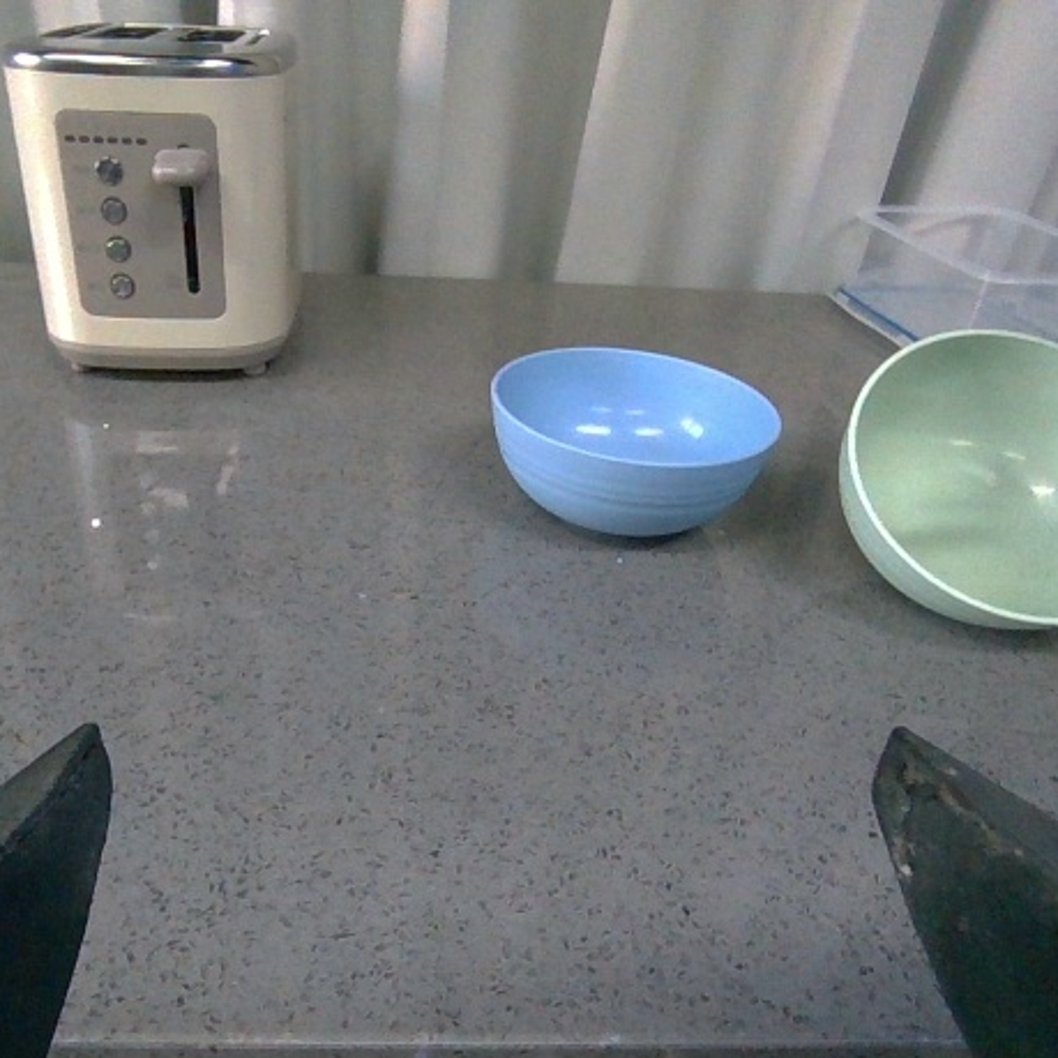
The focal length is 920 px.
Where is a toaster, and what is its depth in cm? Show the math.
Pixel: (150, 125)
Edge pixels: (26, 201), (293, 195)
Apparent size = sqrt((293 - 26)**2 + (201 - 195)**2) = 267 px
True size ~ 14.7 cm
Distance = focal length * true size / apparent size = 920 * 14.7 / 267 = 50.7 cm
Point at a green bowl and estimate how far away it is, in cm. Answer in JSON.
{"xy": [969, 432], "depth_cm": 44.6}
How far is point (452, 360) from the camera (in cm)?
62.9
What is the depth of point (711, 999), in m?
0.237
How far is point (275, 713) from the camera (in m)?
0.322
